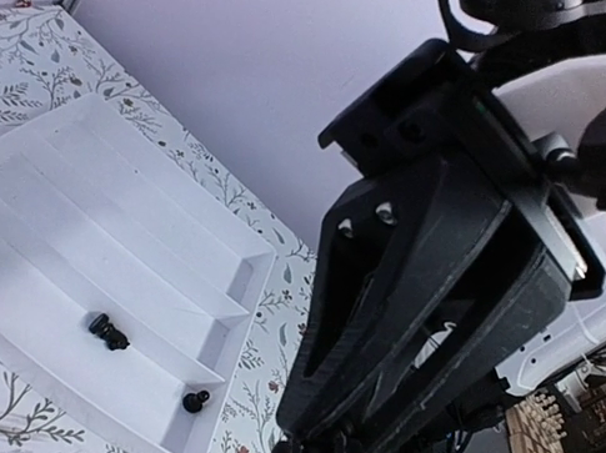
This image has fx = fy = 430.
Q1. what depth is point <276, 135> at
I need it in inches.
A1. Roughly 23.4 inches

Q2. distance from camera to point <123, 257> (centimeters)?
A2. Roughly 34.7 centimeters

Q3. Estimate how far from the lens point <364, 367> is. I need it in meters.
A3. Roughly 0.093 meters

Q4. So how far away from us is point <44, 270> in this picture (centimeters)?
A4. Roughly 27.8 centimeters

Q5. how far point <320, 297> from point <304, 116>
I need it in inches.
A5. Roughly 19.0 inches

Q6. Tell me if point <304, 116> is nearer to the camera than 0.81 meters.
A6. Yes

